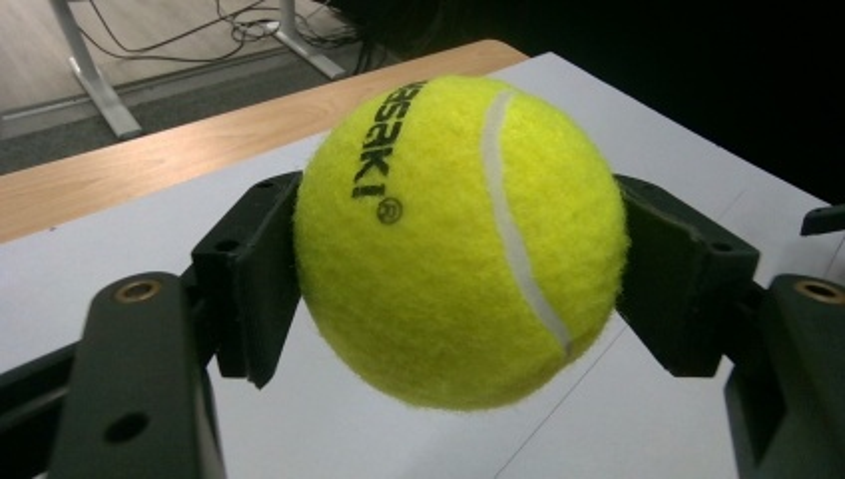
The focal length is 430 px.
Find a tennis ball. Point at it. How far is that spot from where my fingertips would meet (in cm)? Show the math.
Where the fingertips would meet: pixel (461, 264), depth: about 11.2 cm
Tennis ball: pixel (461, 238), depth: about 7.1 cm
Ahead = object depth - fingertip depth = 7.1 - 11.2 = -4.1 cm
Right of the fingertips: about -0.4 cm
Down from the fingertips: about -0.7 cm
Total distance = sqrt(ahead^2 + right^2 + down^2) = sqrt((-4.1)^2 + (-0.4)^2 + (-0.7)^2) = 4.2 cm
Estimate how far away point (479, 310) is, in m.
0.072
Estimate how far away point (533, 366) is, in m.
0.078
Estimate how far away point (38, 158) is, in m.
1.235
